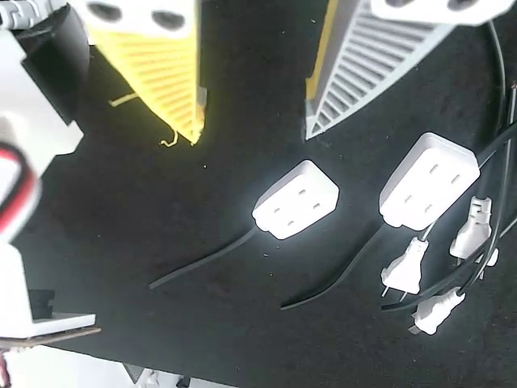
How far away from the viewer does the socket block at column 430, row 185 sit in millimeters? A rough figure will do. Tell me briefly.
Somewhere near 186 mm.
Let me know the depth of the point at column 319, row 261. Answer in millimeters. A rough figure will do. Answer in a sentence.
That's 264 mm.
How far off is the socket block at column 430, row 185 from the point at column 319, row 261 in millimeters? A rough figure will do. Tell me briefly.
approx 103 mm
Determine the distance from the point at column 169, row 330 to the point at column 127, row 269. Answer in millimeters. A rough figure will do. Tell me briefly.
Best guess: 83 mm.
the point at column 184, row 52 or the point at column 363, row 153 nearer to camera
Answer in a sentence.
The point at column 184, row 52 is the nearer one.
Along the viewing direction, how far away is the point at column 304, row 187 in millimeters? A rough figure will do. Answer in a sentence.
I'd say 207 mm.
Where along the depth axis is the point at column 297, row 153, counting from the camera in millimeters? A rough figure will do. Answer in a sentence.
The depth is 218 mm.
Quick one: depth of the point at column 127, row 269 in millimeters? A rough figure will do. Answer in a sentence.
The point at column 127, row 269 sits about 322 mm away.
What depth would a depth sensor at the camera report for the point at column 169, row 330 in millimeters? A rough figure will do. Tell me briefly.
Depth: 362 mm.
